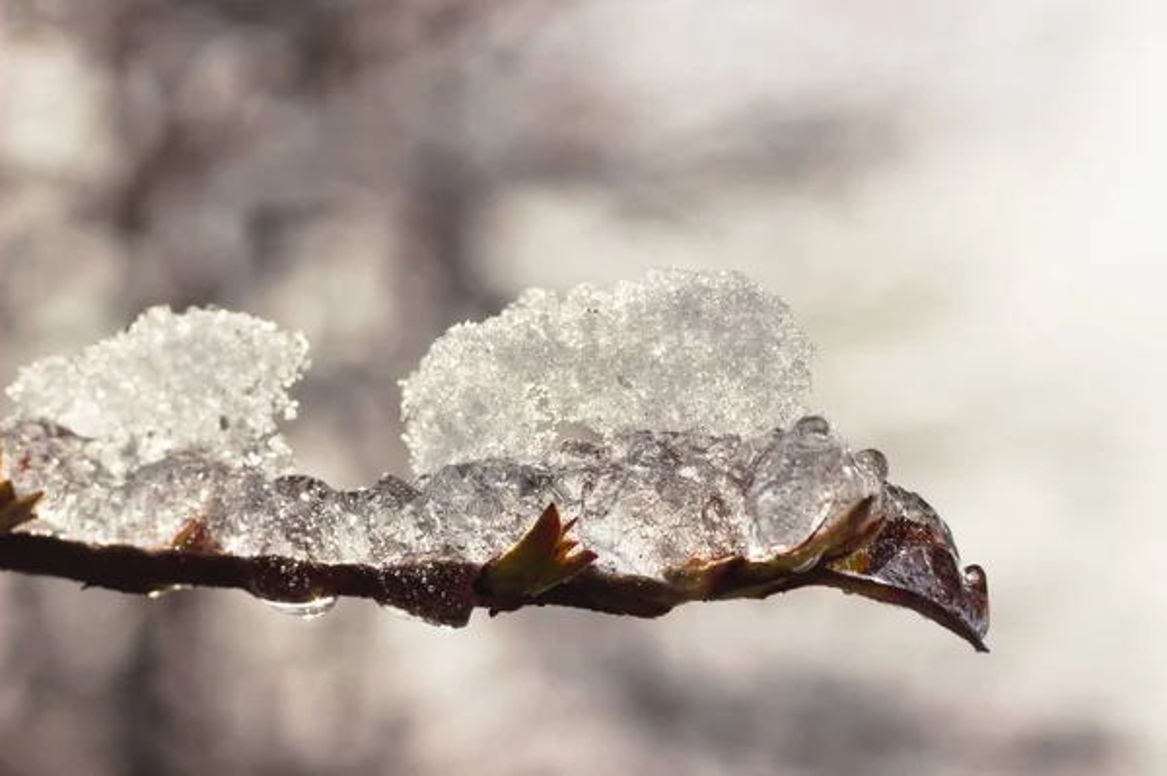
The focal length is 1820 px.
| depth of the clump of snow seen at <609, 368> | 5 inches. |
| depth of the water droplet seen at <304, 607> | 5 inches. |
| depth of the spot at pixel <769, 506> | 5 inches. |
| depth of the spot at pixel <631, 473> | 5 inches. |
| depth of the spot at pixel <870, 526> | 5 inches. |
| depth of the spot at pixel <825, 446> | 5 inches. |
